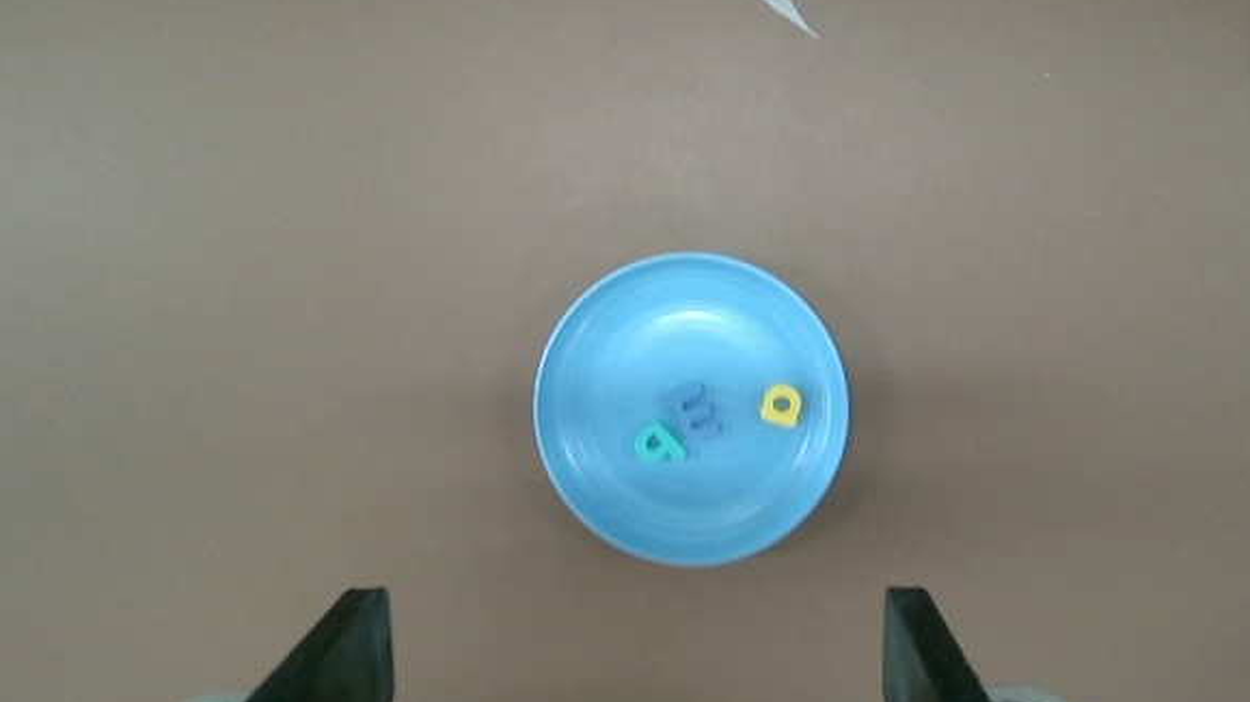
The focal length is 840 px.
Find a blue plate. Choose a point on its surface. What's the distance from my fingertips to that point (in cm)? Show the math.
Where the fingertips would meet: at (640, 606), depth ≈ 16.4 cm
Blue plate: at (659, 368), depth ≈ 54.5 cm
Forward = object depth - fingertip depth = 54.5 - 16.4 = 38.1 cm
Right of the fingertips ≈ -1.2 cm
Down from the fingertips ≈ -1.2 cm
Straight-line distance = √(forward² + right² + down²) = √(38.1² + (-1.2)² + (-1.2)²) = 38.1 cm
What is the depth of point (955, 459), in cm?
54.5
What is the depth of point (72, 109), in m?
0.559
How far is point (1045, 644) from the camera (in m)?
0.549
